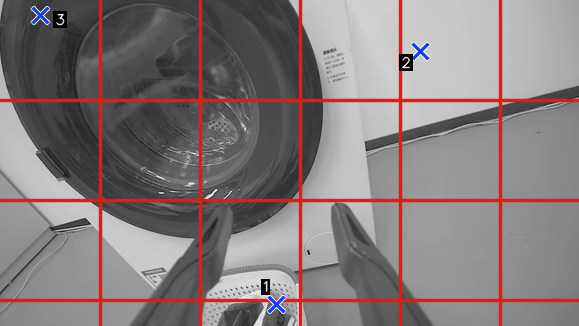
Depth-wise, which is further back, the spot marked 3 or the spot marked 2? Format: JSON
{"estimate": "spot marked 2"}
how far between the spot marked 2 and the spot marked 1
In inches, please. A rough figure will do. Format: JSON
{"estimate_in": 37}
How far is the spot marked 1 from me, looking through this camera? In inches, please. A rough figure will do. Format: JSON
{"estimate_in": 19}
